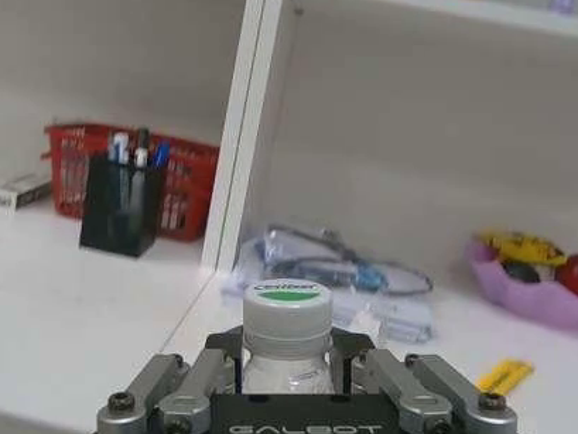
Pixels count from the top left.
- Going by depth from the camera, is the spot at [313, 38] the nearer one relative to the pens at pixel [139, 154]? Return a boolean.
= False
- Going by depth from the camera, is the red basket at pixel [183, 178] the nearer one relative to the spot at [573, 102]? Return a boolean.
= True
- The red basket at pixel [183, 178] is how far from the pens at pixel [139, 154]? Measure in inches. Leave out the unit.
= 2.5
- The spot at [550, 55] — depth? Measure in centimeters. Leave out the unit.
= 72.7
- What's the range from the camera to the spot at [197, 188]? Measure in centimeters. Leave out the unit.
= 69.4
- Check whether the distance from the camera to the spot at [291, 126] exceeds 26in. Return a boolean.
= True
